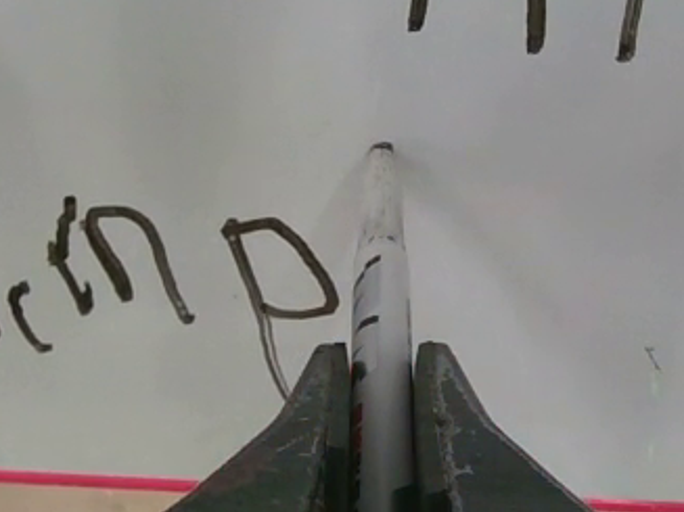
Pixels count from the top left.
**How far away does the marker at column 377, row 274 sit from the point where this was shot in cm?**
15.8

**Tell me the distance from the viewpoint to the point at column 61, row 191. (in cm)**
19.5

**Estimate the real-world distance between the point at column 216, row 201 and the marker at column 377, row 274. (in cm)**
5.0

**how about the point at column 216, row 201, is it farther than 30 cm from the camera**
No.

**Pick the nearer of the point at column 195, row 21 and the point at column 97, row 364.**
point at column 195, row 21

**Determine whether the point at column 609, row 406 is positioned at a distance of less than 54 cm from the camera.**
Yes.

